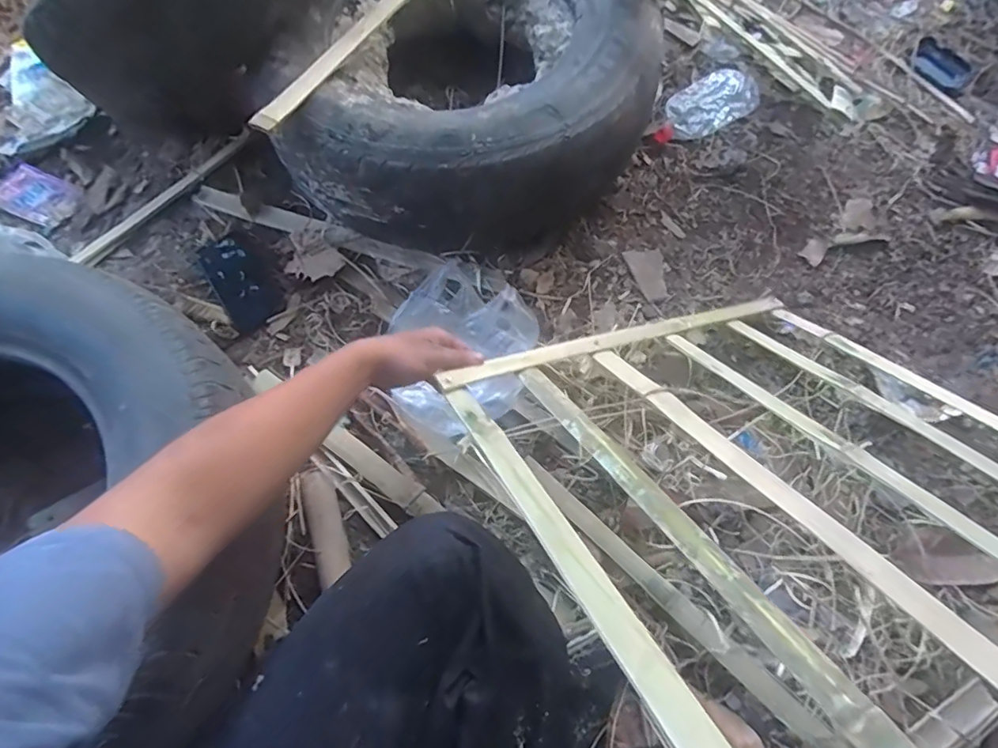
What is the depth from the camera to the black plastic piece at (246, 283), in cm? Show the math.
Opposite edges: (211, 241), (259, 328)
Real span across the view: about 14.2 cm
Span in the image = sqrt((259 - 211)^2 + (328 - 241)^2) = 99 px
Focal length: about 530 px
Depth = focal length * real span / span in the image = 530 * 14.2 / 99 = 76.0 cm
